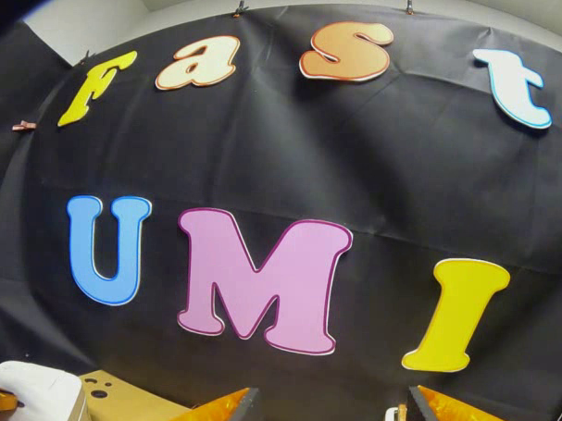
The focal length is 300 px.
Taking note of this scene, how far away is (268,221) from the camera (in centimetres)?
55.1

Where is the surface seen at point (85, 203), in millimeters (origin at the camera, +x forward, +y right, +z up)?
(642, -501, 51)

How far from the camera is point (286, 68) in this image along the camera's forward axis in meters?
0.610

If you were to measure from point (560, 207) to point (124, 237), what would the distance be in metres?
0.970

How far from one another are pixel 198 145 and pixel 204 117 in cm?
7.4

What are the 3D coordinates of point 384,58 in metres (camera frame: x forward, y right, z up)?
(0.574, 0.213, 0.413)

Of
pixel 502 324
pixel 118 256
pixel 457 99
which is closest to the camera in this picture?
pixel 502 324

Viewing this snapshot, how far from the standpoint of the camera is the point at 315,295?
51.7cm

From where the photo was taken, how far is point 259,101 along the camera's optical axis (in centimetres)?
59.7

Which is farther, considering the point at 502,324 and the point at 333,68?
the point at 333,68

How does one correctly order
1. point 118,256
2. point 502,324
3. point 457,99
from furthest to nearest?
1. point 118,256
2. point 457,99
3. point 502,324

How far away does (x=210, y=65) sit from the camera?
63.0 centimetres

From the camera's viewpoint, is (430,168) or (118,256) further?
(118,256)

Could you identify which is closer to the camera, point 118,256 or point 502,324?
point 502,324

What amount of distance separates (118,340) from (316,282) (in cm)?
56.5

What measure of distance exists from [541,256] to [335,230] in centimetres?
44.0

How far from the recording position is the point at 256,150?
57.7 cm

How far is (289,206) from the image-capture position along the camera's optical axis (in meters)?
0.547

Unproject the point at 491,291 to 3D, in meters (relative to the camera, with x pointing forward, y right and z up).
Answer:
(0.441, 0.401, -0.161)

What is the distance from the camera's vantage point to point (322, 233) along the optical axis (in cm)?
52.5

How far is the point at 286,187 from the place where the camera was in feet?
1.817

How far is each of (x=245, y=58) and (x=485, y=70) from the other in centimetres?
57.7

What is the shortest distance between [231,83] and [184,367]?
2.447ft
